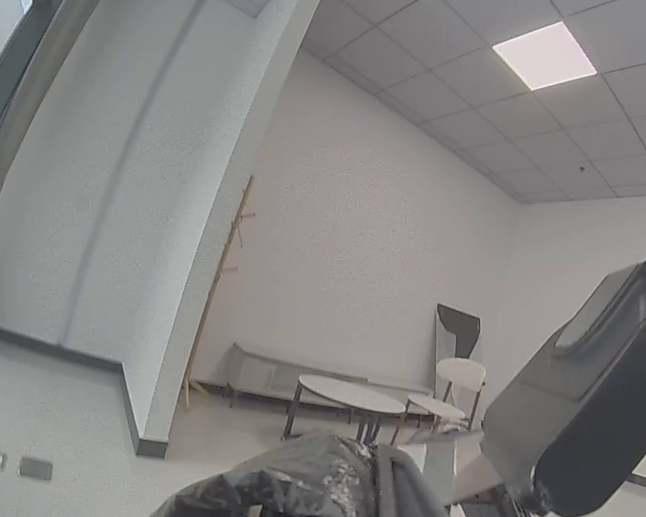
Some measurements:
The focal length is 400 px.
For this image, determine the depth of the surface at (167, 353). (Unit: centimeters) 171 cm.
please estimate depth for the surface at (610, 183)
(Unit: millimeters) 3575 mm.
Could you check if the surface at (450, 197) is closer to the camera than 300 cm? No.
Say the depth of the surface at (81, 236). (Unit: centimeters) 249 cm.
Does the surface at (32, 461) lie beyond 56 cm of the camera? Yes.
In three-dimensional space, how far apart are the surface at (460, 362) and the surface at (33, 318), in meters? 3.10 m.
